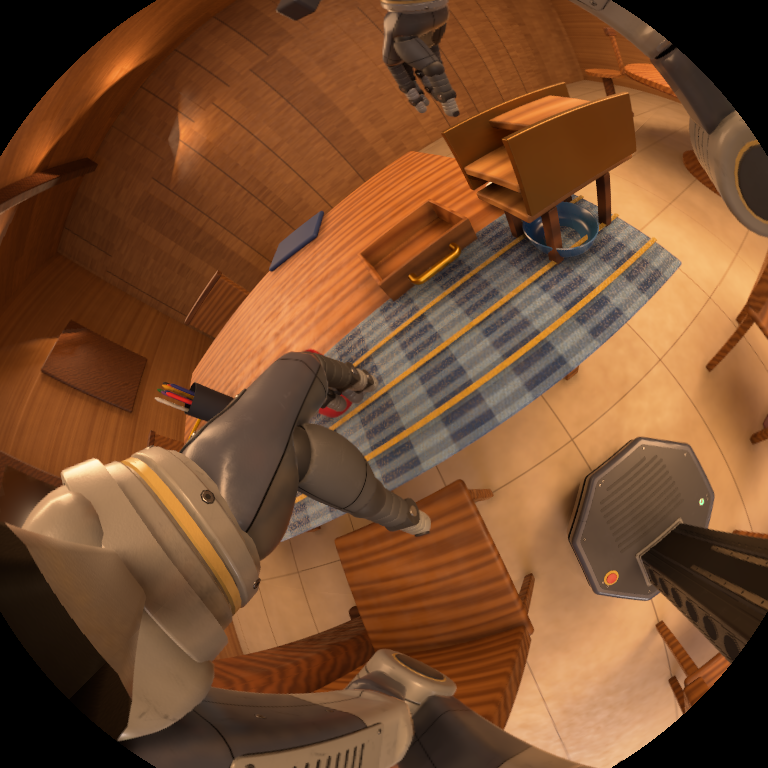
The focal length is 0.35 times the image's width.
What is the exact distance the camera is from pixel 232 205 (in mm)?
2345

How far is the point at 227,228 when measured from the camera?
2534 millimetres

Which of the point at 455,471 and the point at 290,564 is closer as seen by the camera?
the point at 455,471

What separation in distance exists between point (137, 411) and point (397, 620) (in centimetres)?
300.5

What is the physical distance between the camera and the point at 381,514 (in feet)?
0.401

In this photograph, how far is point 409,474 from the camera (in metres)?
0.376

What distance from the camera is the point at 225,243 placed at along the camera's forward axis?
8.748ft

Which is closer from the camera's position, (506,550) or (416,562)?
(416,562)

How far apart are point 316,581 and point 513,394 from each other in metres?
1.553

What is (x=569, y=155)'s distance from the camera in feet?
0.619

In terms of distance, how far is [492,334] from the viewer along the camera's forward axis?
38.0 cm

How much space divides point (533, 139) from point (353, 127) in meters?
3.364

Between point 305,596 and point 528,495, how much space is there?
1.392 metres

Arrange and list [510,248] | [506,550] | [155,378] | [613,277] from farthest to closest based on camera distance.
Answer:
[155,378] → [506,550] → [510,248] → [613,277]

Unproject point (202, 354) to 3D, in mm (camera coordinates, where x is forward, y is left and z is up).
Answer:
(3273, 2632, 428)

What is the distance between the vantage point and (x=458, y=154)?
279 millimetres

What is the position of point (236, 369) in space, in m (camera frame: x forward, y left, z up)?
(0.899, 0.550, 0.054)

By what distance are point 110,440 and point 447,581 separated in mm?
2903

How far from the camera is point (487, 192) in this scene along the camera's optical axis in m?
0.320

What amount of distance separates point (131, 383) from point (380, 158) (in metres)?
3.900

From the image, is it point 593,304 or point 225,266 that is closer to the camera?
point 593,304

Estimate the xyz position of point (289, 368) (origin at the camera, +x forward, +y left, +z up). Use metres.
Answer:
(0.116, 0.043, 0.007)

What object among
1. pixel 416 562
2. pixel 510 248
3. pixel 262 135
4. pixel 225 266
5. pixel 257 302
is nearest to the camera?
pixel 510 248
